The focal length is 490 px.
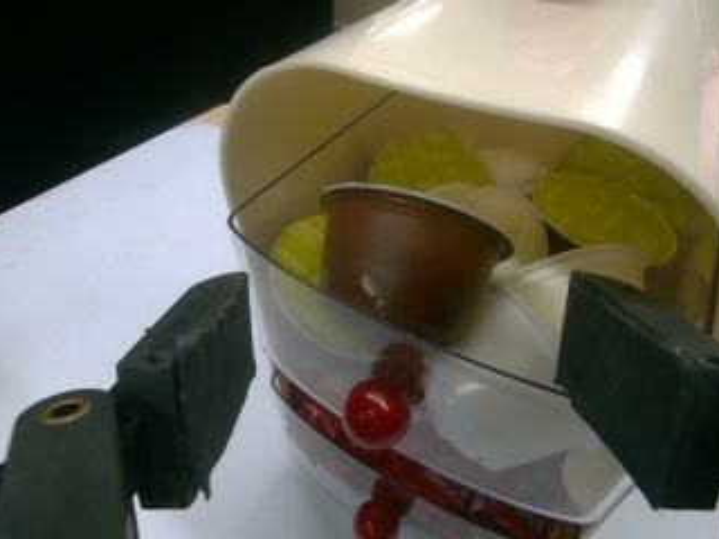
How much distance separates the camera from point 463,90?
0.279 feet

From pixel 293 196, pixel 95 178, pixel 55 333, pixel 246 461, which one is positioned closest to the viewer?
pixel 293 196

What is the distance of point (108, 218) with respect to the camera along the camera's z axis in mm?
402

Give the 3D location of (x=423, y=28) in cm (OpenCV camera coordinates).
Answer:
(1.5, -5.6, 11.2)

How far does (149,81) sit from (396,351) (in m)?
0.924

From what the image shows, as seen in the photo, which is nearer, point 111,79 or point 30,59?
point 30,59

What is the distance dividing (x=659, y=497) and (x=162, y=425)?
0.232 feet

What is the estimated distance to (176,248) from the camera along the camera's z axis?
0.376m

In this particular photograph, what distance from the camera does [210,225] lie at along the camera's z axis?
395mm

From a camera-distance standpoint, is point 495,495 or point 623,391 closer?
point 623,391

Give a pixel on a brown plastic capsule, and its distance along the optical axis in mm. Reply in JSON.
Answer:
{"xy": [403, 259], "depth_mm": 114}

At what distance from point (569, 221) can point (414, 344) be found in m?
0.076

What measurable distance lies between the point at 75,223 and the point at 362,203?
0.366 meters

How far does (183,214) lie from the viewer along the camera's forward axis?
1.335ft

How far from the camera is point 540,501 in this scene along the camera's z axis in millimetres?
135

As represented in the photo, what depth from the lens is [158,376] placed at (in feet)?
0.213

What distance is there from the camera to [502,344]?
0.421ft

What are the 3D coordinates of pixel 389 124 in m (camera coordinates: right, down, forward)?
(0.012, -0.056, 0.190)
